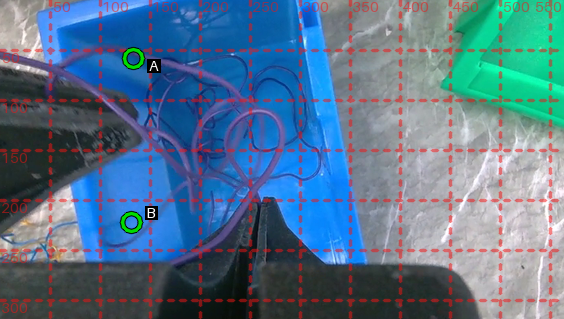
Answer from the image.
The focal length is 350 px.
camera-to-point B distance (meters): 0.23
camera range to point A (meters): 0.25
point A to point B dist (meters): 0.12
